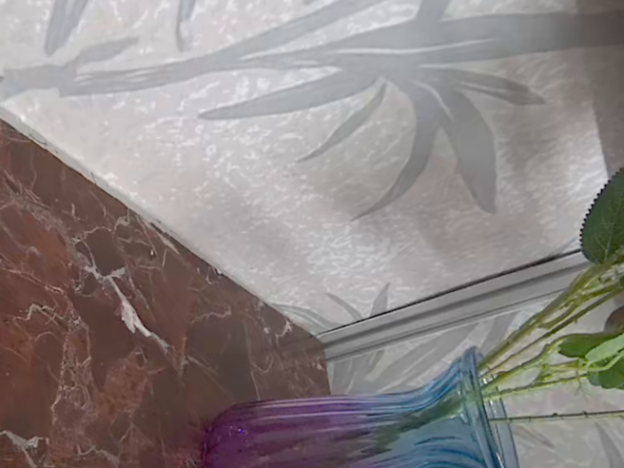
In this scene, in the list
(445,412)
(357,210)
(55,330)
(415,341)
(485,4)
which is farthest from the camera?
(415,341)

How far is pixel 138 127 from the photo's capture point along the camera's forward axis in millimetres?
530

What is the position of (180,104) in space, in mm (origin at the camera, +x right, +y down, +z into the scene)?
(-108, -96, 525)

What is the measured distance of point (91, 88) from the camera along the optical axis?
483mm

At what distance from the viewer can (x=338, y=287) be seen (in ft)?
2.766

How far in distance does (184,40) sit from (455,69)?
219mm

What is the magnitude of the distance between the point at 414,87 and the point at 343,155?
8.1 cm

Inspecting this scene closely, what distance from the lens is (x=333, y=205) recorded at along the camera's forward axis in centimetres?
68.9

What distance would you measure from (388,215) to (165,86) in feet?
1.009

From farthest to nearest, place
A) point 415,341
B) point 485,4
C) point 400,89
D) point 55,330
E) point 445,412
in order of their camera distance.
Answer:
point 415,341 → point 400,89 → point 485,4 → point 445,412 → point 55,330

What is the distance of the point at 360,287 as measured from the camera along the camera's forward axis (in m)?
0.855

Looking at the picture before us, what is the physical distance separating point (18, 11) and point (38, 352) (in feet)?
0.698

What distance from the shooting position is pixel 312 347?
862mm

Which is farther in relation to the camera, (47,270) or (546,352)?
(546,352)

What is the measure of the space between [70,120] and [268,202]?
8.78 inches

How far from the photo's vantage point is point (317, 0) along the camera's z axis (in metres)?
0.484

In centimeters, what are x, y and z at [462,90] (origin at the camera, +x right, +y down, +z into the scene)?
(11.0, -10.3, 59.9)

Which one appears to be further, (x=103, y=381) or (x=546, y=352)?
(x=546, y=352)

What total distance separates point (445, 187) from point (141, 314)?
33.9cm

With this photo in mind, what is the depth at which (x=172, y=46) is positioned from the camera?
1.568 ft

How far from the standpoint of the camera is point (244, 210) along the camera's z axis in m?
0.660

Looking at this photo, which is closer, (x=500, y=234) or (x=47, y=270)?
(x=47, y=270)

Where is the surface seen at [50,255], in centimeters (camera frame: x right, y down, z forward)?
(-18.4, 1.2, 43.2)
